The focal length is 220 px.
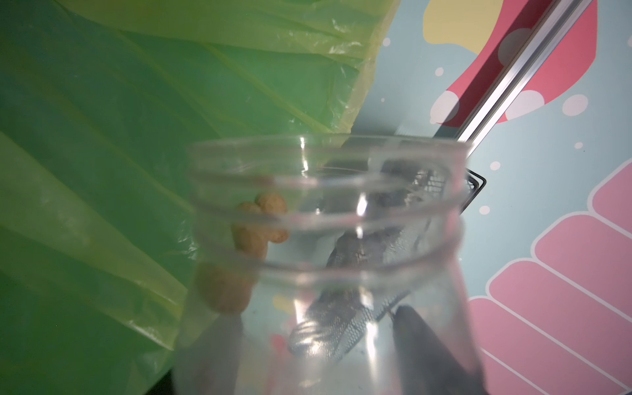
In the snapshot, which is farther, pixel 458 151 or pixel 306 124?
pixel 458 151

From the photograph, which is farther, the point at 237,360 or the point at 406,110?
the point at 406,110

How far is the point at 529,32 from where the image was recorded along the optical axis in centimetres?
31.4

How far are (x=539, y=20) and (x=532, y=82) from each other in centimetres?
7.7

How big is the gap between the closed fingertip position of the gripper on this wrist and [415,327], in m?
0.041

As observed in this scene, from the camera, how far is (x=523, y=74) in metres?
0.304

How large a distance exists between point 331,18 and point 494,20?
0.368 meters

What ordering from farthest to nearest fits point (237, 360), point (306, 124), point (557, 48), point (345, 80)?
point (557, 48) → point (306, 124) → point (345, 80) → point (237, 360)

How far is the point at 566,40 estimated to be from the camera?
310 mm

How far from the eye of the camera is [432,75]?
1.205 feet

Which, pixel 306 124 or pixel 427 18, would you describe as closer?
pixel 306 124

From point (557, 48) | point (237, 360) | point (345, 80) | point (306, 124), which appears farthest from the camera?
point (557, 48)

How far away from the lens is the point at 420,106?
0.386 meters

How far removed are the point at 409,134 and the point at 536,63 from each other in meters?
0.176

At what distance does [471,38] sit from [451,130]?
0.422 feet

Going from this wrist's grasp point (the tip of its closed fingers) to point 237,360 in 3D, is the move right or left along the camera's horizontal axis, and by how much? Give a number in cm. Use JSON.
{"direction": "left", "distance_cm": 3.8}

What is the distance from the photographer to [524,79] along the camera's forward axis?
0.304 meters

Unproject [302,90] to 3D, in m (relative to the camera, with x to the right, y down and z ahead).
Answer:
(-0.005, -0.064, 0.151)

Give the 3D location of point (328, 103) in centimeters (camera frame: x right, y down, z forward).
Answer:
(1.2, -5.7, 15.3)

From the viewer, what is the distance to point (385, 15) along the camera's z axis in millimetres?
111

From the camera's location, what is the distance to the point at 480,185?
0.344 m

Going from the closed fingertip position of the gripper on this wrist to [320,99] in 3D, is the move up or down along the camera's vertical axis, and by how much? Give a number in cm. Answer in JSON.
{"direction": "up", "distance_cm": 10.9}

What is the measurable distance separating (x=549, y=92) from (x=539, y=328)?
1.378 feet

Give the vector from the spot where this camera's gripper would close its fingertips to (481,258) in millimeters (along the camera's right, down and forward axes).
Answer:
(334, 73, 338)

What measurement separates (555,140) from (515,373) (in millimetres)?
470

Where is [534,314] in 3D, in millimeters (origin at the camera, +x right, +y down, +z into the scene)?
(440, 227, 435)

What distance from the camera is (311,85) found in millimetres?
147
